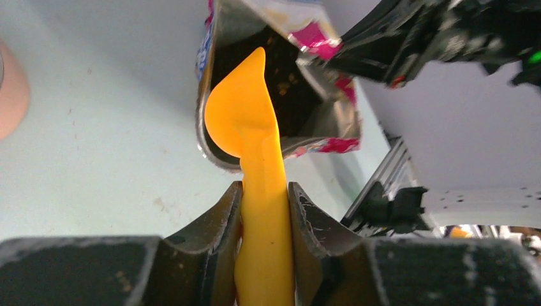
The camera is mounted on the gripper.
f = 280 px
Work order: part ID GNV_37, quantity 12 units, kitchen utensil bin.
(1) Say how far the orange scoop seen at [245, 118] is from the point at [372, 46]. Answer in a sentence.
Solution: From the orange scoop seen at [245, 118] to the point at [372, 46] it is 18.6 cm.
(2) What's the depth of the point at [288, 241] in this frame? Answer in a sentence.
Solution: In this image, the depth of the point at [288, 241] is roughly 11.2 cm.
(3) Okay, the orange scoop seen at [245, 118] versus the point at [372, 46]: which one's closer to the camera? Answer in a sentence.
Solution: Checking the orange scoop seen at [245, 118] against the point at [372, 46], the one with less depth is the orange scoop seen at [245, 118].
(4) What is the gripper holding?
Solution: The gripper is holding an orange scoop.
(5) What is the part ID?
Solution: The part ID is GNV_37.
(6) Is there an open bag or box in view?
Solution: Yes, an open container with pink on its outside is in view.
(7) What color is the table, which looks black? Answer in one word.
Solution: White
